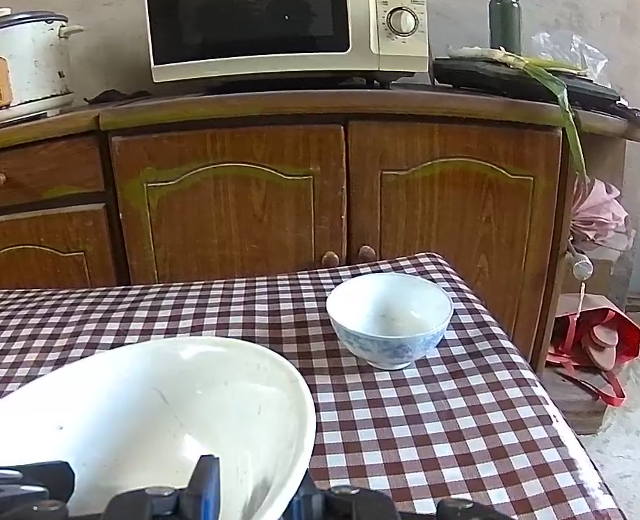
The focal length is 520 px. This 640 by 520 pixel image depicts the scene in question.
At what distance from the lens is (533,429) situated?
42.7 centimetres

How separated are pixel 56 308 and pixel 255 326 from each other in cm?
30.0

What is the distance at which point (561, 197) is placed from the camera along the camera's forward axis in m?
0.85

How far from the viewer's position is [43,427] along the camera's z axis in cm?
17.1

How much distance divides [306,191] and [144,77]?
655mm

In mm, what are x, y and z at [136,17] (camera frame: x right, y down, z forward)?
(-431, -627, 1142)

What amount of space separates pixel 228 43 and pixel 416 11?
317mm

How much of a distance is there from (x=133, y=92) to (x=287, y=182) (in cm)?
61.8

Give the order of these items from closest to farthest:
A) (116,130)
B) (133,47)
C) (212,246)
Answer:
(116,130)
(212,246)
(133,47)

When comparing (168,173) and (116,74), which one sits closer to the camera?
(168,173)

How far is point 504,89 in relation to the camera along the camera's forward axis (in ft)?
2.68

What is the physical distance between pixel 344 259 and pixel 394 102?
27.2cm

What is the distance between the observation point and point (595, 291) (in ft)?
4.35

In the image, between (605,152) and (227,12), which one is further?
(605,152)

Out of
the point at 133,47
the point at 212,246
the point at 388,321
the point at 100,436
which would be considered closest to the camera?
the point at 100,436

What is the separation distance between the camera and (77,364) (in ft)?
0.61

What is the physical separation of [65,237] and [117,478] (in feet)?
2.55

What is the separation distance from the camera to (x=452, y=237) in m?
0.86

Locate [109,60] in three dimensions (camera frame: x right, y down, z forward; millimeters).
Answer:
(-510, -527, 1175)

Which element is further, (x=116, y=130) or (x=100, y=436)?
(x=116, y=130)

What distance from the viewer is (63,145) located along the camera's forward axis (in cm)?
78.4

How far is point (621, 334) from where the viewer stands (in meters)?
1.11

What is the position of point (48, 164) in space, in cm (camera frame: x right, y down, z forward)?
(-45.6, -17.9, 79.3)
